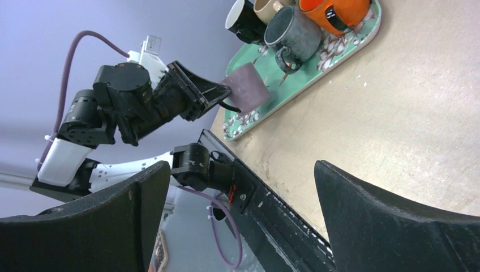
Would the horizontal pixel coordinate of the centre be smaller than that of the green tray at x=339, y=47? yes
To place a caption next to the handle at x=284, y=51 inside the gap between the handle at x=284, y=51 and the gripper, should it sit to the right or left of the handle at x=284, y=51? left
